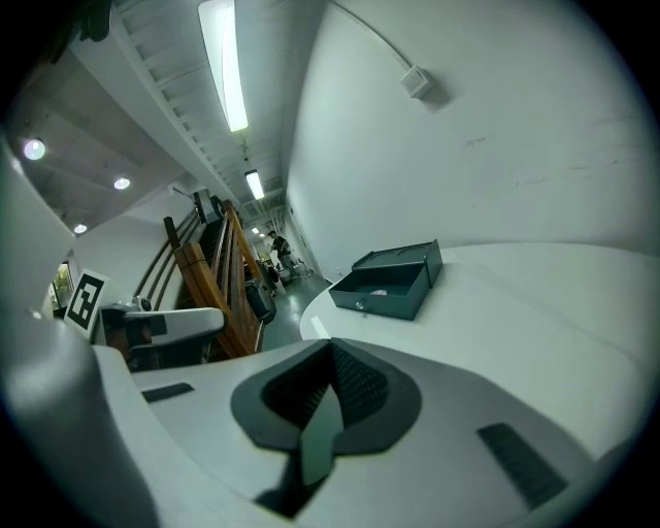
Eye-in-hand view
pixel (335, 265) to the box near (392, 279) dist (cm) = 173.4
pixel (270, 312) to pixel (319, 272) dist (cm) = 159.0
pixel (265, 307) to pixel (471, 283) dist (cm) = 253.4
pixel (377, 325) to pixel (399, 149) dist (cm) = 67.4
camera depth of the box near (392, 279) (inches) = 16.0
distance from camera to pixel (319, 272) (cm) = 367.4
